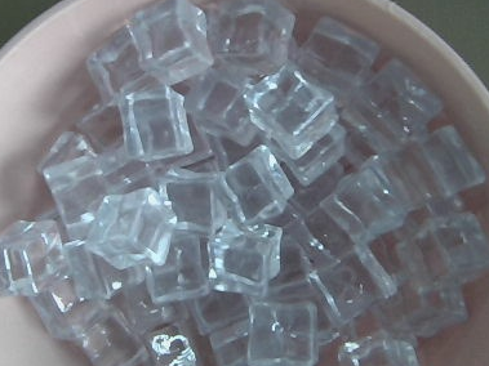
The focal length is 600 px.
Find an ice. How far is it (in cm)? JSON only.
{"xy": [290, 108], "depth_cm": 20.7}
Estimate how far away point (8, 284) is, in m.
0.23
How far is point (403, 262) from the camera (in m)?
0.21
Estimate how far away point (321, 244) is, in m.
0.23
